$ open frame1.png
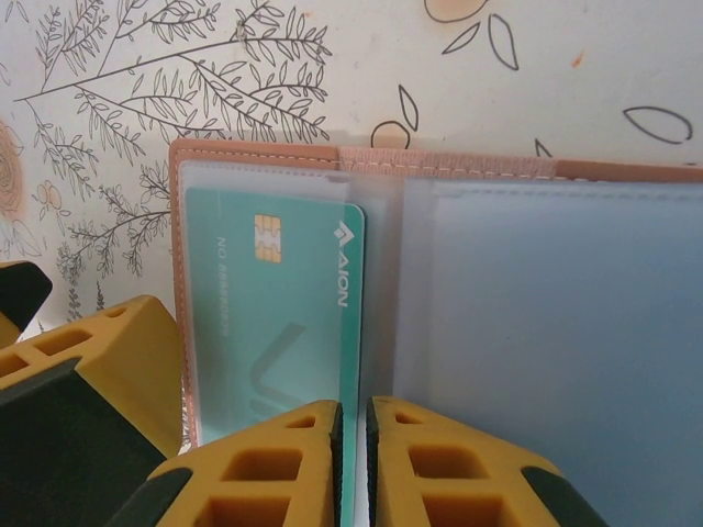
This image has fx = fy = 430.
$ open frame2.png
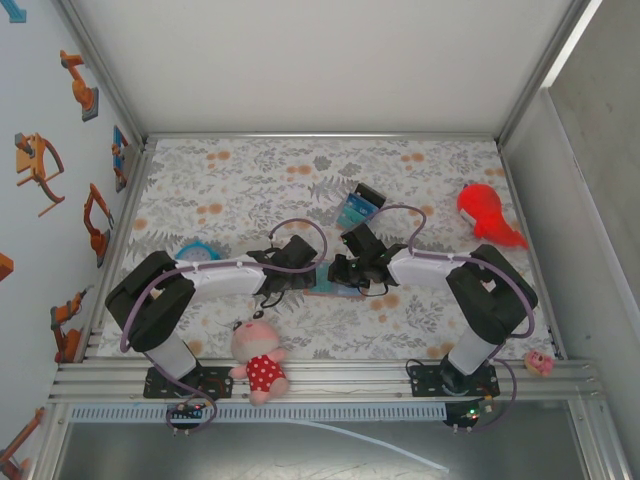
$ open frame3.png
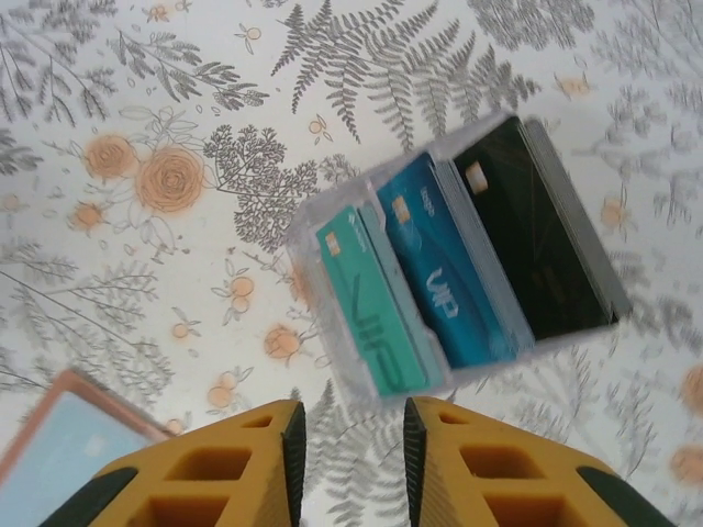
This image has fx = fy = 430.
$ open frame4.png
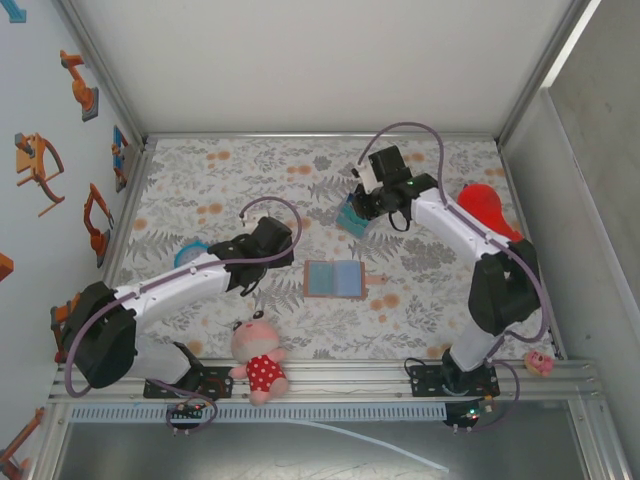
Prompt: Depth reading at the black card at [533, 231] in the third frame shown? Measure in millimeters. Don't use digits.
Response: One hundred seventy-five millimetres.

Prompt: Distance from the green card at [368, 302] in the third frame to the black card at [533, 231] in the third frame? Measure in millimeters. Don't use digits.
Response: Seventy-eight millimetres.

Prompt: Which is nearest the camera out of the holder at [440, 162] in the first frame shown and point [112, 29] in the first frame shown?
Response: The holder at [440, 162] in the first frame shown.

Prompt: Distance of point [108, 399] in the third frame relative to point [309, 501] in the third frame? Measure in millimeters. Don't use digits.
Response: One hundred twenty-two millimetres.

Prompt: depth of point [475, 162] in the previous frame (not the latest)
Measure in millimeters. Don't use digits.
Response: One hundred eighty-nine millimetres.

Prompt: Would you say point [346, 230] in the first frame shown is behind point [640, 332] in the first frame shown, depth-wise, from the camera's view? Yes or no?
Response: Yes.

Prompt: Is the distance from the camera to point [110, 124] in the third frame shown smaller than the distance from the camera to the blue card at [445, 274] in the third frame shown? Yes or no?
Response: No.

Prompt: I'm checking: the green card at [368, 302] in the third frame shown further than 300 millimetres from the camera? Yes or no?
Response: No.

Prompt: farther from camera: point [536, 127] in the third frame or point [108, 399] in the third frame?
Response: Point [108, 399] in the third frame.

